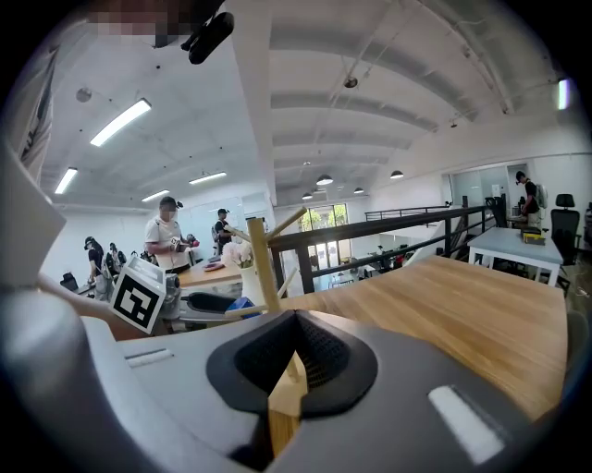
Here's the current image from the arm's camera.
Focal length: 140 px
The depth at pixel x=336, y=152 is 4.8 m.
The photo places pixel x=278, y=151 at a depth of 4.3 m.
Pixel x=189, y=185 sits 4.4 m from the camera.
